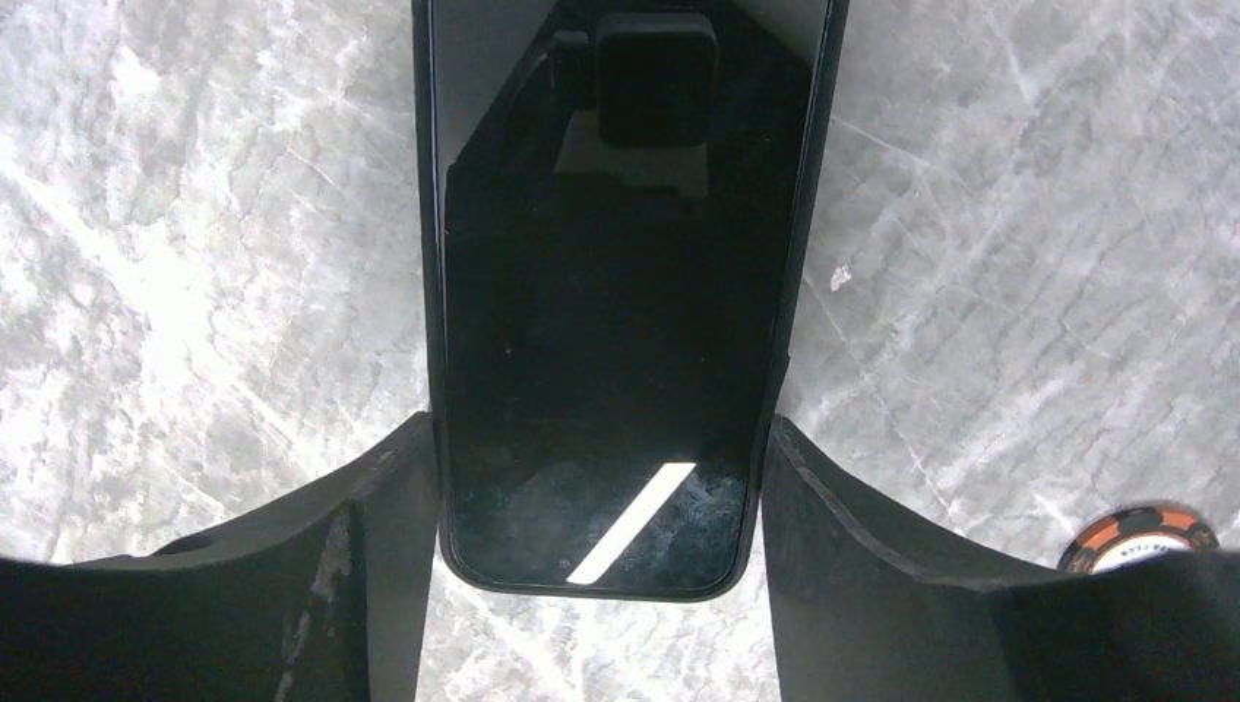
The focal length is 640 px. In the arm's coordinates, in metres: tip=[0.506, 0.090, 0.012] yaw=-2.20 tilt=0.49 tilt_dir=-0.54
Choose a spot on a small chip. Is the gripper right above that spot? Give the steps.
Small chip: pixel (1139, 537)
Where the gripper would land: (606, 427)
Gap right in the image ~ 0.136 m
Gap up in the image ~ -0.032 m
Image right, in the arm's axes = (cos(yaw), sin(yaw)) = (cos(-2.20), sin(-2.20)) = (-0.589, -0.808)
Image up, in the arm's axes = (-sin(yaw), cos(yaw)) = (0.808, -0.589)
Move = gap right * image right + gap up * image up = 0.136 * (-0.589, -0.808) + (-0.032) * (0.808, -0.589) = (-0.106, -0.091) m
Goal = tip + move = (0.506, 0.090) + (-0.106, -0.091) = (0.400, -0.001) m
Distance to move = sqrt((-0.106)**2 + (-0.091)**2) = 0.140 m
Lined up (within 0.02 m)? 0.140 >= 0.02, so no
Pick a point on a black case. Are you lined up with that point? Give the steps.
Black case: pixel (614, 263)
Where the gripper would land: (606, 427)
Gap right in the image ~ 0.004 m
Gap up in the image ~ 0.042 m
Image right, in the arm's axes = (cos(yaw), sin(yaw)) = (cos(-2.20), sin(-2.20)) = (-0.589, -0.808)
Image up, in the arm's axes = (-sin(yaw), cos(yaw)) = (0.808, -0.589)
Move = gap right * image right + gap up * image up = 0.004 * (-0.589, -0.808) + 0.042 * (0.808, -0.589) = (0.032, -0.028) m
Goal = tip + move = (0.506, 0.090) + (0.032, -0.028) = (0.538, 0.062) m
Distance to move = sqrt(0.032**2 + (-0.028)**2) = 0.043 m
Lined up (within 0.02 m)? 0.043 >= 0.02, so no
